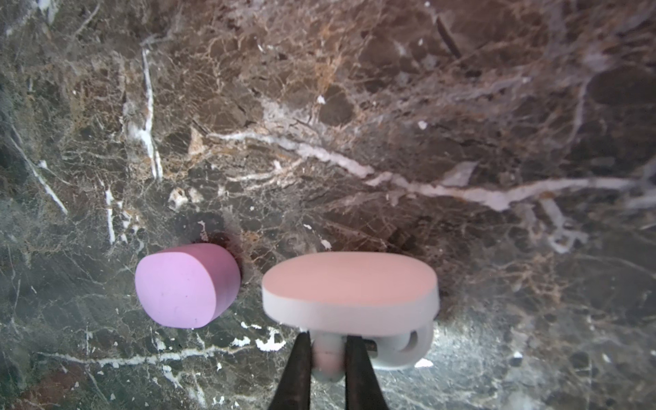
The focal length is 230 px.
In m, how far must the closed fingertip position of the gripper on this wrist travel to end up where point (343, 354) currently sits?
0.016

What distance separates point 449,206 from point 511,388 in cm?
8.0

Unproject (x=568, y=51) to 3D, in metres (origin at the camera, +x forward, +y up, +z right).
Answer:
(0.078, 0.052, 0.083)

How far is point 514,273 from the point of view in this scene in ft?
0.305

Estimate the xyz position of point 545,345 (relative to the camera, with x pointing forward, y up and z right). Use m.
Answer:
(0.093, -0.050, 0.090)

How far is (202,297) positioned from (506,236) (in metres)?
0.140

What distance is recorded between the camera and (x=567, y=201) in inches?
3.32

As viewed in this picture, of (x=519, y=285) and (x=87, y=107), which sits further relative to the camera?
(x=87, y=107)

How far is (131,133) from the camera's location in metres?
0.150

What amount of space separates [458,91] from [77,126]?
0.799 feet

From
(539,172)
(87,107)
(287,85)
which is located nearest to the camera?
(539,172)

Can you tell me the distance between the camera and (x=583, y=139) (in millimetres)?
80

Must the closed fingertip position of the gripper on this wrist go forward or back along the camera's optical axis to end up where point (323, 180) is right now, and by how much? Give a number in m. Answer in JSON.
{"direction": "forward", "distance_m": 0.019}

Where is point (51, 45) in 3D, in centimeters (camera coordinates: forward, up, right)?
(16.1, 11.0, -19.2)

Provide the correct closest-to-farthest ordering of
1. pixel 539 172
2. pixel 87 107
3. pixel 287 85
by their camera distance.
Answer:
pixel 539 172
pixel 287 85
pixel 87 107

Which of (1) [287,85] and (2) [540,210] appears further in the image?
(1) [287,85]

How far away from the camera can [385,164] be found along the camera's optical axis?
0.103 meters

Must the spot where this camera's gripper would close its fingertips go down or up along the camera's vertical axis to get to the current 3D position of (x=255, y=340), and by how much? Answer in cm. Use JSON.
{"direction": "down", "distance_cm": 2.3}

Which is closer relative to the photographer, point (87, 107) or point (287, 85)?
point (287, 85)

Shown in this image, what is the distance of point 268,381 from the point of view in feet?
0.474

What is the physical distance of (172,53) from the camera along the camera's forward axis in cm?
13.0

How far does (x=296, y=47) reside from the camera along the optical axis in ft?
0.353

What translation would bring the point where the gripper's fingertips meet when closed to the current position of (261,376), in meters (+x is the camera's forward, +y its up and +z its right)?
(0.051, -0.047, -0.040)

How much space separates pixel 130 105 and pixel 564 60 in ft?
0.714

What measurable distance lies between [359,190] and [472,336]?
0.078m

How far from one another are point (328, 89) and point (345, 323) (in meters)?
0.092

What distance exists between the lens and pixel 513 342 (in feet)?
0.319
